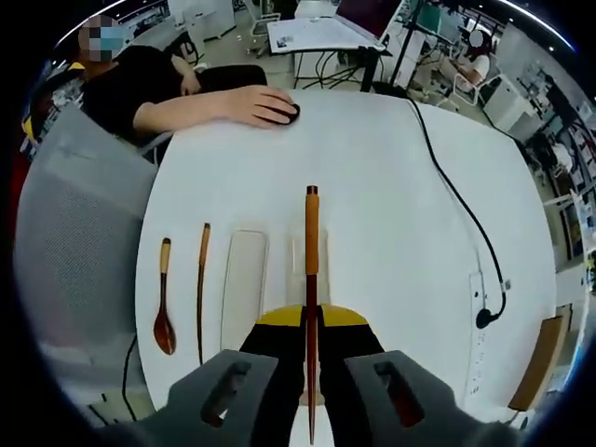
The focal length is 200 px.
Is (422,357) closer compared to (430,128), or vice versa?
(422,357)

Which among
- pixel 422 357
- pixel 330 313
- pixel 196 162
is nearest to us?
pixel 330 313

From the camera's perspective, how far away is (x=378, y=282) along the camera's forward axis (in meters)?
0.242

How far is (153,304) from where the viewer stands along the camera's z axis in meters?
0.214

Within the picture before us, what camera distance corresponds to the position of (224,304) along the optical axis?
225 mm

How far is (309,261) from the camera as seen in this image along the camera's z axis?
0.423 feet

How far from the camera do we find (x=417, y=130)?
359mm

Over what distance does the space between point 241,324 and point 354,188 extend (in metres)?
0.253

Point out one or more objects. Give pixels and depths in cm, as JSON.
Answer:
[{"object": "chopstick", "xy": [311, 280], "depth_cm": 12.7}, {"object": "dark mouse", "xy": [291, 113], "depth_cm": 32.9}]

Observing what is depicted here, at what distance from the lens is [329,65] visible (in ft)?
5.007

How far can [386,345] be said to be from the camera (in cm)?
20.8

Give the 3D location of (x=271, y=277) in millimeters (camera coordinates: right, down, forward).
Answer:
(-47, 78, 242)

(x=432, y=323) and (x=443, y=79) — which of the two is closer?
(x=432, y=323)

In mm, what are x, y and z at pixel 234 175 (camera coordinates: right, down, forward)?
(-120, -68, 300)

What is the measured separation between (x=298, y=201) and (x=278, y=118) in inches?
6.56

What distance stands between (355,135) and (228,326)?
37.4cm

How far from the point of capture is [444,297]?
9.09 inches

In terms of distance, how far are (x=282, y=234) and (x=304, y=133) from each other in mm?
192
